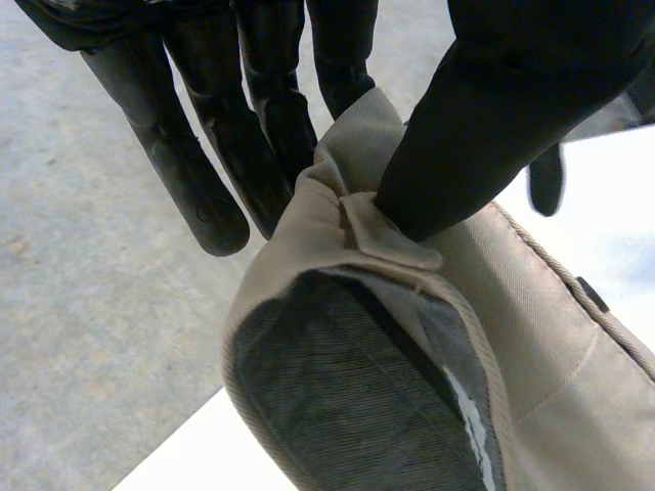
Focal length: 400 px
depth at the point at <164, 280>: 72.1 centimetres.
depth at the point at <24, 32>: 61.5 centimetres.
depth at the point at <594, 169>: 68.4 centimetres.
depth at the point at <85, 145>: 65.7 centimetres.
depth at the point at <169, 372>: 72.9 centimetres.
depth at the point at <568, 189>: 67.0 centimetres.
